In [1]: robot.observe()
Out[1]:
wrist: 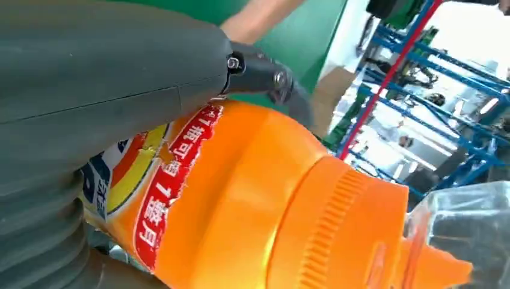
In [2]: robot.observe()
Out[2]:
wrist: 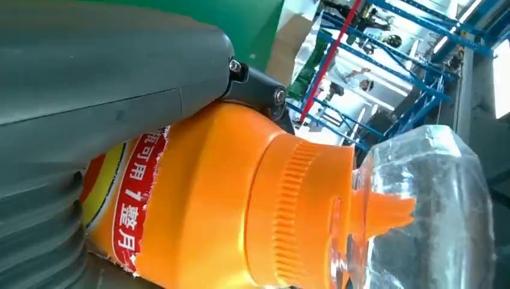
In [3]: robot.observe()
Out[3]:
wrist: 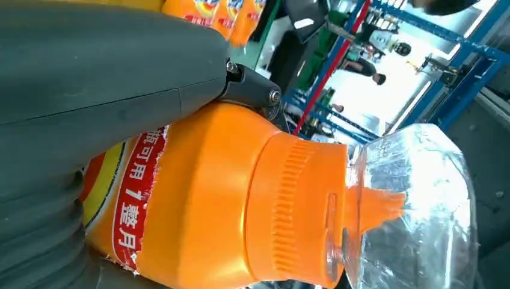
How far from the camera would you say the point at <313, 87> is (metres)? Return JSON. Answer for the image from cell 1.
{"estimate_m": 0.885}

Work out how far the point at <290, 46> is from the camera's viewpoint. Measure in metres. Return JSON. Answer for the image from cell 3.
{"estimate_m": 0.940}

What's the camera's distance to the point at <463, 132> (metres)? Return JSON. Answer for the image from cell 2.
{"estimate_m": 2.447}

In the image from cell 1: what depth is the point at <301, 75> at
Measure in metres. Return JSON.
{"estimate_m": 0.751}

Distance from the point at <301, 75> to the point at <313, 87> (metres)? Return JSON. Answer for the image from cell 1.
{"estimate_m": 0.148}

